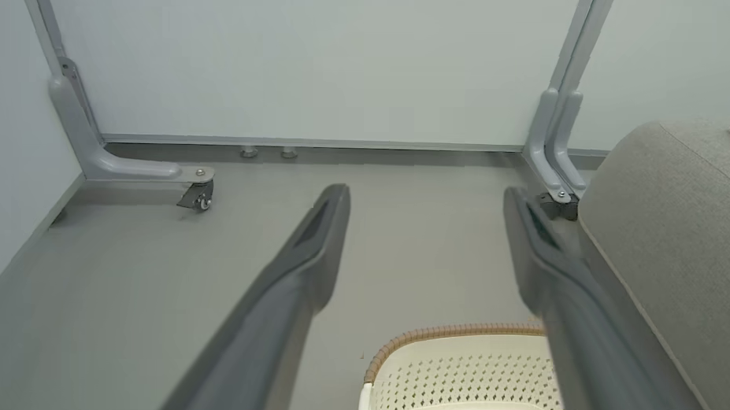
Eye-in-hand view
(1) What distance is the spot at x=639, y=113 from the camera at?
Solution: about 0.881 metres
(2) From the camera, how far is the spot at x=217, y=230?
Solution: about 0.765 metres
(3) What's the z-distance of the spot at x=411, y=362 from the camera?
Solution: about 0.463 metres
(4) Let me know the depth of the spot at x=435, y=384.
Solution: about 0.498 metres
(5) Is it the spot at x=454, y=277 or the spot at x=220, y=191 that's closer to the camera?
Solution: the spot at x=454, y=277
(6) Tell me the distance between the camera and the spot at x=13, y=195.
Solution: about 0.572 metres
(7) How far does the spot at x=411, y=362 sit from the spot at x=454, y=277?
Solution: about 0.271 metres
